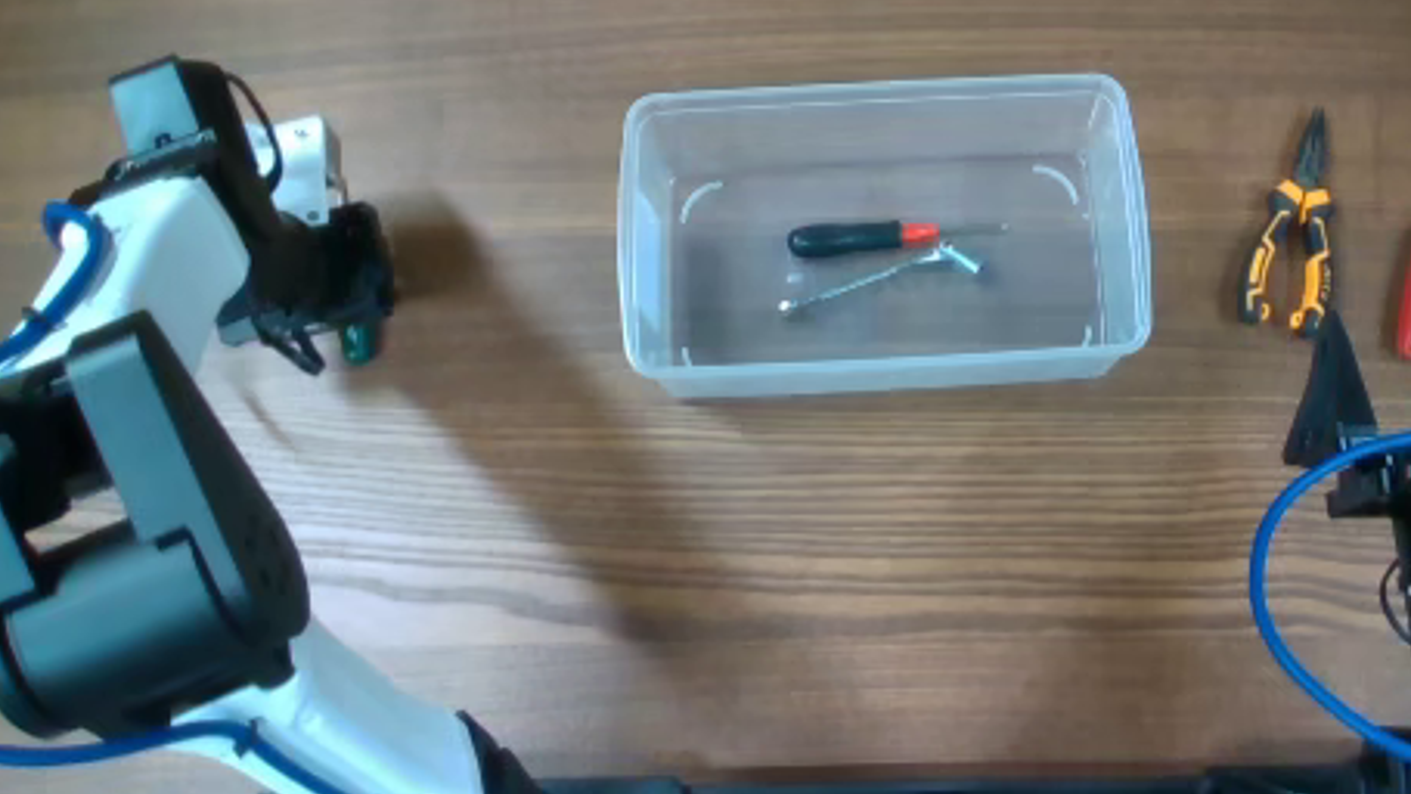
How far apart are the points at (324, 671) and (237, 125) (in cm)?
33.7
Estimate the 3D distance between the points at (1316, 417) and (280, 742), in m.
0.504
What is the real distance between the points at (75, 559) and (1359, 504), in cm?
55.5
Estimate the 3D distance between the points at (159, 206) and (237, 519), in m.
0.201
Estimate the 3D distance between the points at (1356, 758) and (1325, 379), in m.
0.192
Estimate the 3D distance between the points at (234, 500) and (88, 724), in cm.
9.0
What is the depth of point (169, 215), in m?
0.608
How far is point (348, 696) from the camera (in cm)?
58.6
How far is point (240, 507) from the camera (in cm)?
49.1
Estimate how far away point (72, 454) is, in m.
0.501
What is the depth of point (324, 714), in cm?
55.5
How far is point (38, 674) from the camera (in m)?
0.464
